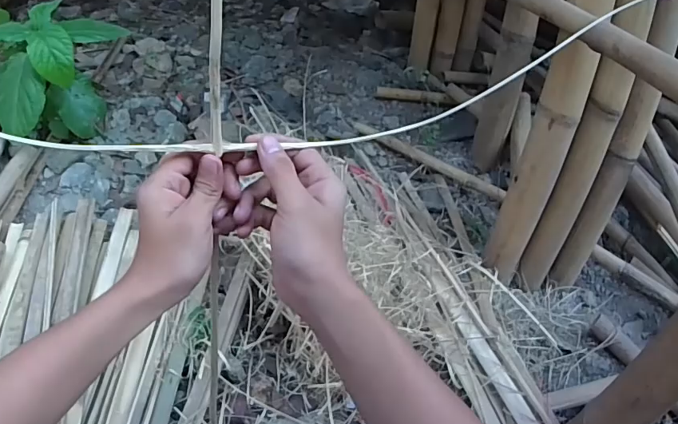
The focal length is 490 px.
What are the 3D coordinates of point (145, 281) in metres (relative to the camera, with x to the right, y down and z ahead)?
(-0.133, 0.050, 0.321)

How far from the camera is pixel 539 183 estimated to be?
0.880 meters

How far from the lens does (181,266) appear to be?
0.328 metres

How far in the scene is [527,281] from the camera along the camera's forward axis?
103.7cm

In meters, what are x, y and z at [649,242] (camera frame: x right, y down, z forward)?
(0.930, 0.105, 1.238)

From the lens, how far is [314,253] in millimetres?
332

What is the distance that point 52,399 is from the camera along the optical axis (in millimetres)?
271

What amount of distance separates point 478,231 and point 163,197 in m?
0.954

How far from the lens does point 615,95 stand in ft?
2.485

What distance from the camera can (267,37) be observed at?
175.4 centimetres

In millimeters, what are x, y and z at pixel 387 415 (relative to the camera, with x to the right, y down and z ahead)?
(42, 148, 341)

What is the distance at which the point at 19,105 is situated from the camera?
926 mm

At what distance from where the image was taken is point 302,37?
1.803m

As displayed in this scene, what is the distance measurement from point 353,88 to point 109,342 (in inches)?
54.16
